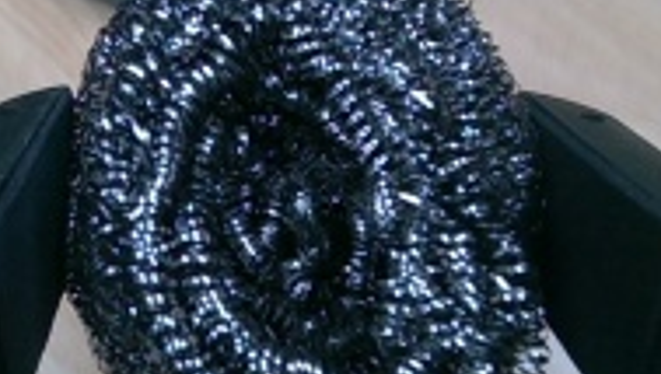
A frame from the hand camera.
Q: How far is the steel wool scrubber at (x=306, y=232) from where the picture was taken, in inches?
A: 3.4
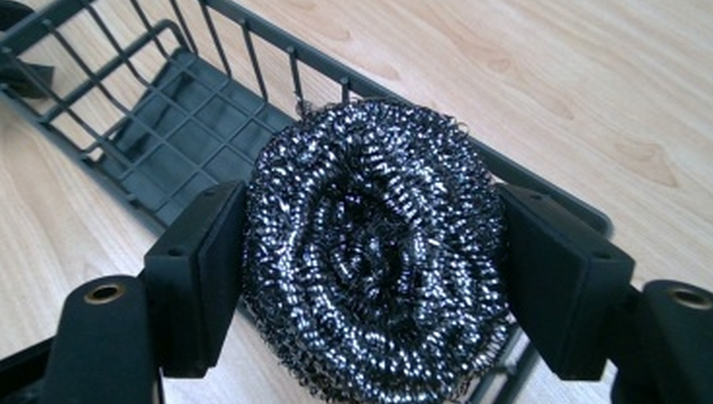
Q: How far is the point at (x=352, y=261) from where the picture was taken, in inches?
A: 3.4
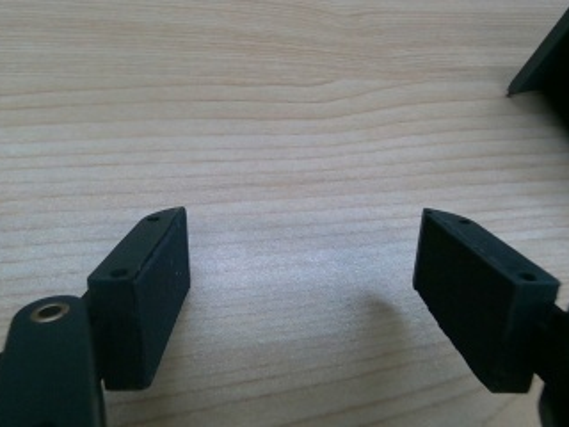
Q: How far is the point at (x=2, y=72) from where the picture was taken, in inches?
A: 5.4
